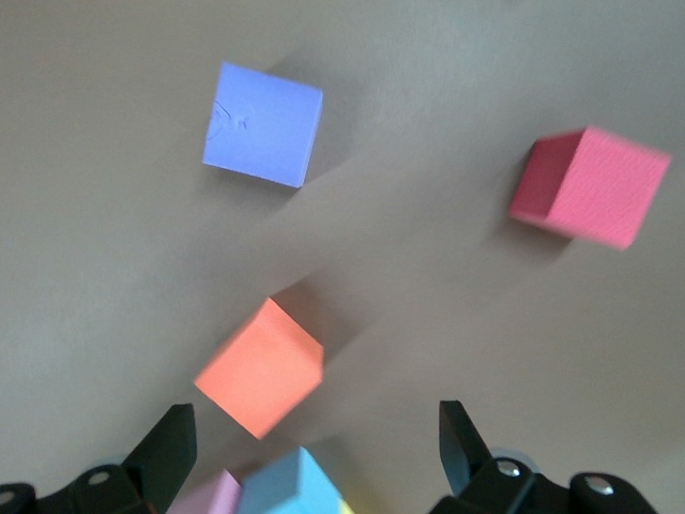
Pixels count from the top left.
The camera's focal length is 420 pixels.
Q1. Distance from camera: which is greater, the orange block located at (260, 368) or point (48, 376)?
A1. Point (48, 376).

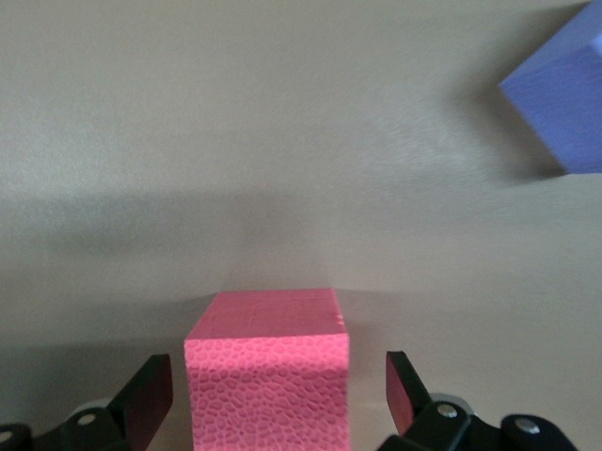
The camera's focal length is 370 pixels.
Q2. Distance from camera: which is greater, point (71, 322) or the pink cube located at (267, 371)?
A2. Point (71, 322).

